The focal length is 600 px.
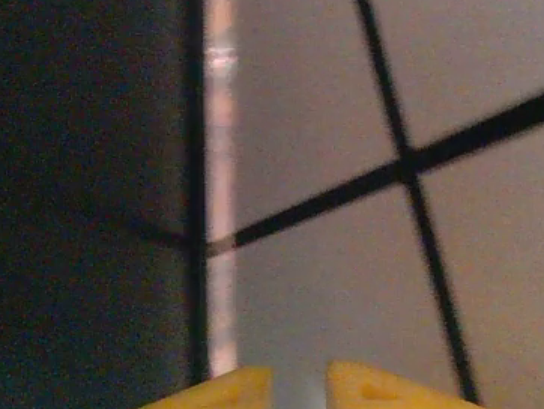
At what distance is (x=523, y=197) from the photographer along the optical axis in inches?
2.94

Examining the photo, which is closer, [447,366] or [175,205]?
[447,366]

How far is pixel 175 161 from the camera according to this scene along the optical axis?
138 millimetres

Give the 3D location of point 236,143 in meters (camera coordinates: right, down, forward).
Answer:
(-0.008, -0.014, 0.138)

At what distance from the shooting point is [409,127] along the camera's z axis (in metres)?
0.090

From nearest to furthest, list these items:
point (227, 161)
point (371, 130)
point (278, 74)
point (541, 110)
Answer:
point (541, 110)
point (371, 130)
point (278, 74)
point (227, 161)

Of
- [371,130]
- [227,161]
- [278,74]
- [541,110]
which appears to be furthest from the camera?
[227,161]

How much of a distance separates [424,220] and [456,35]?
0.090 ft

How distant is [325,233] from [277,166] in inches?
0.79

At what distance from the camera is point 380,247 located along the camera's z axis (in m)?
0.099

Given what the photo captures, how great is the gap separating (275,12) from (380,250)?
5.3 cm

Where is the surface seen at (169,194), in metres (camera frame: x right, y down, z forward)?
(-0.024, -0.002, 0.137)

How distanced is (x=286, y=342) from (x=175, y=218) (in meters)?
0.038

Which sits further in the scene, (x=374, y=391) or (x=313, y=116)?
(x=313, y=116)

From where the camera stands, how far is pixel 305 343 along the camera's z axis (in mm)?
124

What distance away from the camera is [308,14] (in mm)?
108

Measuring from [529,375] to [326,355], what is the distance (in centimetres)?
4.6

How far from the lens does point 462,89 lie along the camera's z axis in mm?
80

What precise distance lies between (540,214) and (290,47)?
6.0 centimetres

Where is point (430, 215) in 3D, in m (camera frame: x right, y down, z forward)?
(0.024, 0.002, 0.089)

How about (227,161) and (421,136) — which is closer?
(421,136)

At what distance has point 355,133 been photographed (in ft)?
0.331

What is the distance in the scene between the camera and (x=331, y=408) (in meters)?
0.083
